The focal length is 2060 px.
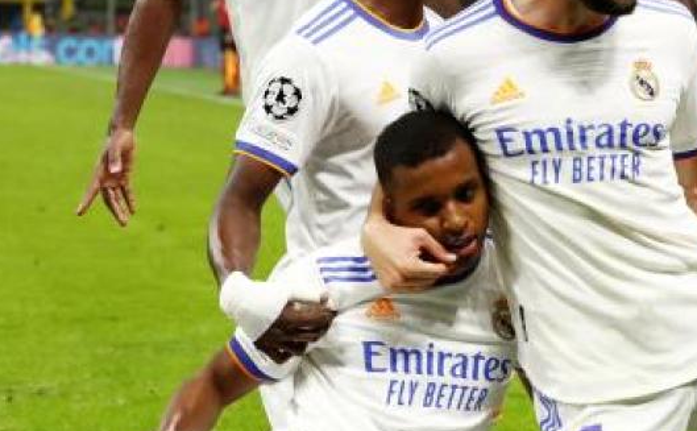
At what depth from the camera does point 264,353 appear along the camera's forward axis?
4779 mm

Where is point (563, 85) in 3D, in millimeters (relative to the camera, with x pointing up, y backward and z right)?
(300, -4722, 494)

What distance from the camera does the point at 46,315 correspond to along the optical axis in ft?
35.1

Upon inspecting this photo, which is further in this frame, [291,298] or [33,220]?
[33,220]

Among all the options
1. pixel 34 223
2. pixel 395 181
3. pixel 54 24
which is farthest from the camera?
pixel 54 24

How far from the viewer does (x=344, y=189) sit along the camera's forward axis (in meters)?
5.34

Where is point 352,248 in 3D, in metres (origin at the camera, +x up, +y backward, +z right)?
(-0.08, -4.88, 0.01)

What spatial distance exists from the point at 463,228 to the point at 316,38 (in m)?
0.74

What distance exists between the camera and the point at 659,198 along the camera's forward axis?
4.78 m

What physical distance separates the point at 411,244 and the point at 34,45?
50956 millimetres

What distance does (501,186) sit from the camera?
15.6ft

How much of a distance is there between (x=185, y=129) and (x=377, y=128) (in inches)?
849

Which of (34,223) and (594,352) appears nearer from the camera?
(594,352)

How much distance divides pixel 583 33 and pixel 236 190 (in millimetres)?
938

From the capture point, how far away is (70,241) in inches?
558

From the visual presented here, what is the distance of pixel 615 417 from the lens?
469cm

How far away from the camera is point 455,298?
4.85 meters

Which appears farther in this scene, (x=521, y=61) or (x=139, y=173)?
(x=139, y=173)

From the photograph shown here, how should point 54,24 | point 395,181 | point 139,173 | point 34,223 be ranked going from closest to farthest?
1. point 395,181
2. point 34,223
3. point 139,173
4. point 54,24

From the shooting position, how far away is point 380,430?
15.5 feet

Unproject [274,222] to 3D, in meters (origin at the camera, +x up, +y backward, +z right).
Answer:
(-0.05, -15.92, -0.57)

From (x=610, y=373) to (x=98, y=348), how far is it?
526cm

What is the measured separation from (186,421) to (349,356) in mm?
453
